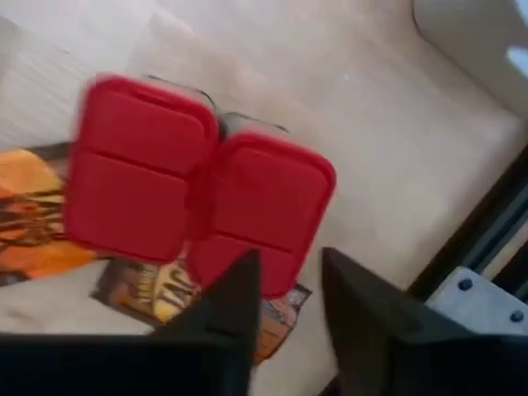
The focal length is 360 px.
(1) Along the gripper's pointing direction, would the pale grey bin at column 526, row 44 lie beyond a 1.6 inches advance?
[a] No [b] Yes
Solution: [b]
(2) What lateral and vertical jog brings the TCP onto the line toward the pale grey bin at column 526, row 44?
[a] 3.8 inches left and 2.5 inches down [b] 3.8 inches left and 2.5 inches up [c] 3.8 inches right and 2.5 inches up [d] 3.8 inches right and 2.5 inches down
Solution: [c]
